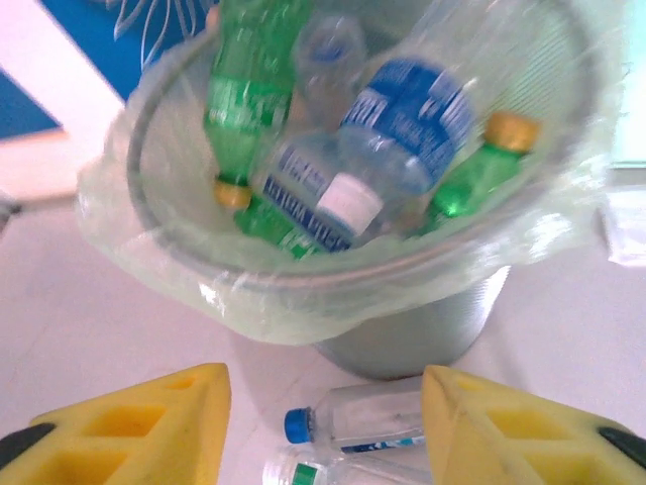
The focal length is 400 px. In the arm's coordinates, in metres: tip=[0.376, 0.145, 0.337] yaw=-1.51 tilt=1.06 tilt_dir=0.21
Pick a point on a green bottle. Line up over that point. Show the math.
Green bottle: at (252, 73)
Going straight down, the gripper lands at: (417, 469)
Error right in the picture ≈ -0.064 m
Error up in the picture ≈ 0.216 m
Picture right, in the arm's axes = (cos(yaw), sin(yaw)) = (cos(-1.51), sin(-1.51)) = (0.061, -0.998)
Picture up, in the arm's axes = (-sin(yaw), cos(yaw)) = (0.998, 0.061)
Move = error right × picture right + error up × picture up = -0.064 × (0.061, -0.998) + 0.216 × (0.998, 0.061) = (0.212, 0.077) m
Target = tip + move = (0.376, 0.145) + (0.212, 0.077) = (0.588, 0.222) m
Distance to move = √(0.212² + 0.077²) = 0.226 m
Lined up before moving (within 0.02 m)? 0.226 ≥ 0.02, so no
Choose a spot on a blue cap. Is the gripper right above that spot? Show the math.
Blue cap: at (297, 418)
Going straight down, the gripper lands at: (417, 469)
Error right in the picture ≈ -0.103 m
Error up in the picture ≈ 0.040 m
Picture right, in the arm's axes = (cos(yaw), sin(yaw)) = (cos(-1.51), sin(-1.51)) = (0.061, -0.998)
Picture up, in the arm's axes = (-sin(yaw), cos(yaw)) = (0.998, 0.061)
Move = error right × picture right + error up × picture up = -0.103 × (0.061, -0.998) + 0.040 × (0.998, 0.061) = (0.034, 0.105) m
Target = tip + move = (0.376, 0.145) + (0.034, 0.105) = (0.410, 0.250) m
Distance to move = √(0.034² + 0.105²) = 0.110 m
Lined up (within 0.02 m)? 0.110 ≥ 0.02, so no
